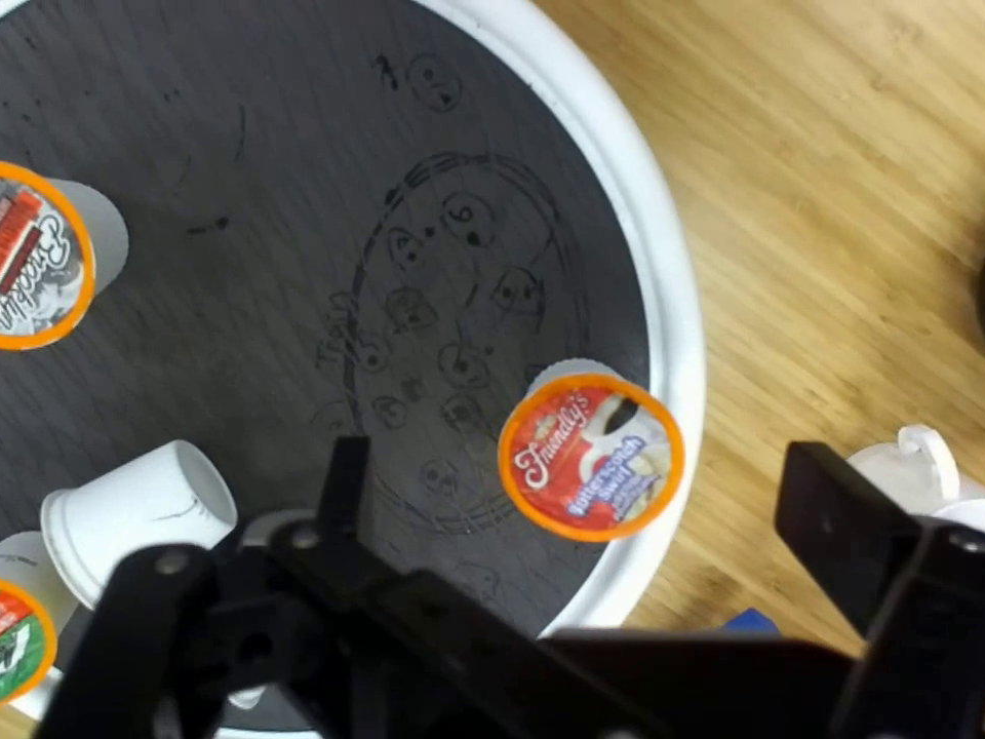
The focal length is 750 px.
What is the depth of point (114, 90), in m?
0.227
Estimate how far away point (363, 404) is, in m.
0.255
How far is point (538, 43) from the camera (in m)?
0.214
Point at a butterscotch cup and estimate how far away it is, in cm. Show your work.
Location: (591, 458)
Edges: (518, 405), (663, 509)
Apparent span = sqrt((663 - 518)^2 + (509 - 405)^2) = 178 px
Physical span: about 5.0 cm
Depth = focal length * physical span / apparent span = 750 * 5.0 / 178 = 21.1 cm
